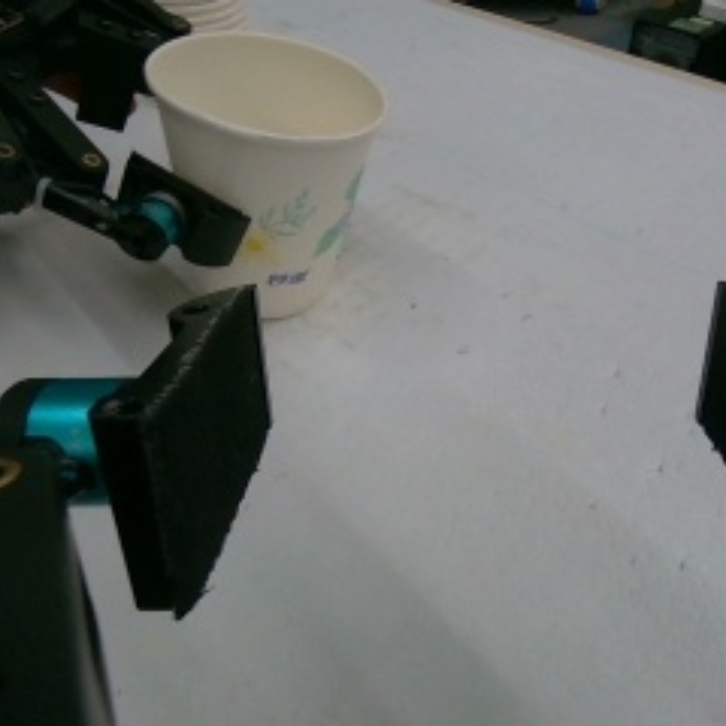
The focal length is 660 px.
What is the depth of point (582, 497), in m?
0.197
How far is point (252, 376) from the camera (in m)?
0.105
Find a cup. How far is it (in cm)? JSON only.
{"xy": [270, 104], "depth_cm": 24.3}
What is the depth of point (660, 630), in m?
0.168
